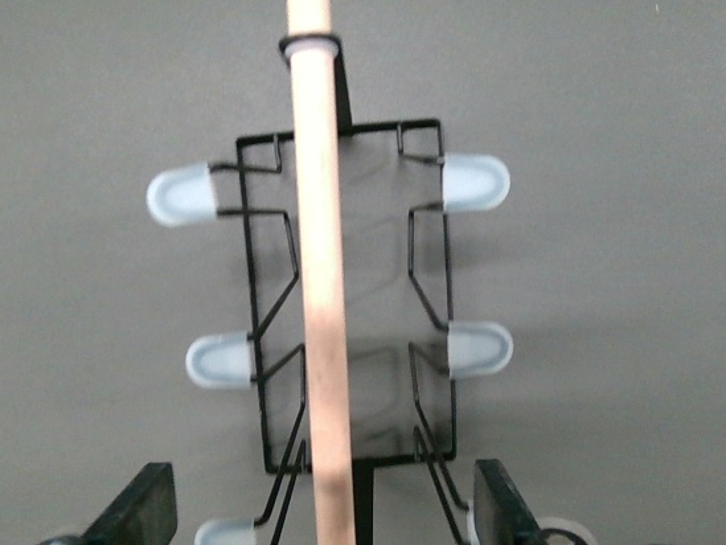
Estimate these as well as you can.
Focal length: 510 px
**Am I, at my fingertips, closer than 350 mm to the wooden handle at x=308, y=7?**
Yes.

